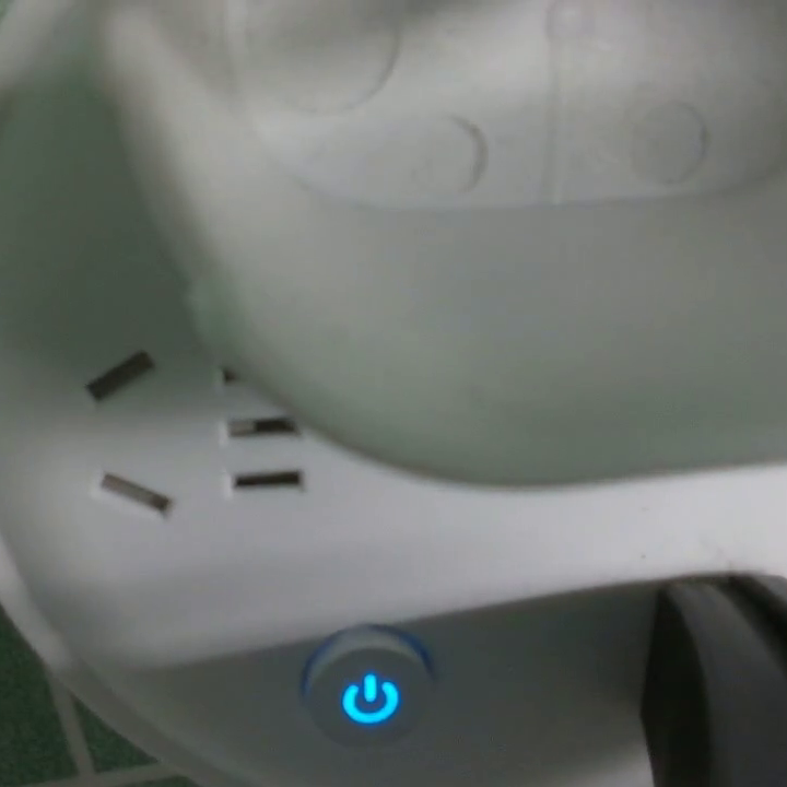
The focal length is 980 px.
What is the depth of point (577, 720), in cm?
12.4
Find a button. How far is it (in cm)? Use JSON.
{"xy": [365, 686], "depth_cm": 11.5}
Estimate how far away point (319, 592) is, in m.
0.112
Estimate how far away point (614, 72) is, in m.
0.098
